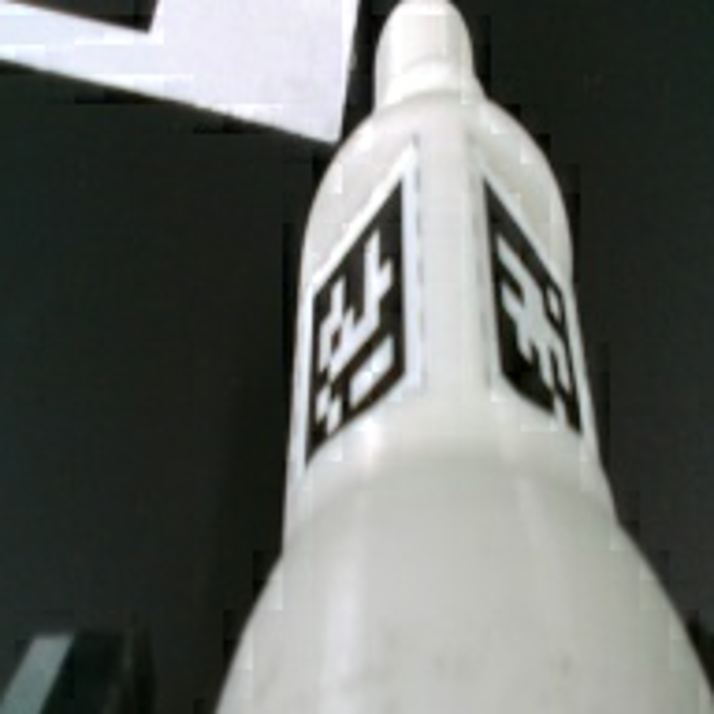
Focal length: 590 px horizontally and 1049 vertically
Is the distance from the camera to pixel (x=295, y=306) smaller than the distance from the camera to pixel (x=362, y=459)? Answer in JSON.

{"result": false}

Tell me the distance from the viewpoint to pixel (x=24, y=124). (in centimetres) Answer in JSON.

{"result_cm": 14.2}

Find the distance between pixel (x=537, y=132) and the camera. (in centimetres) Answer in JSON.

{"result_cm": 14.2}

Report the depth value at pixel (x=552, y=113). (in centimetres) Answer in JSON.

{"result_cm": 14.4}

what is distance of pixel (x=511, y=68) to the camera
(in centimetres) Answer in JSON.

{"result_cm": 14.8}

Is pixel (x=578, y=79) less than 20 centimeters out from the lens? Answer in JSON.

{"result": true}

What's the spatial distance between pixel (x=537, y=132) and pixel (x=511, y=68) in centimetres? Answer in JSON.

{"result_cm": 1.3}

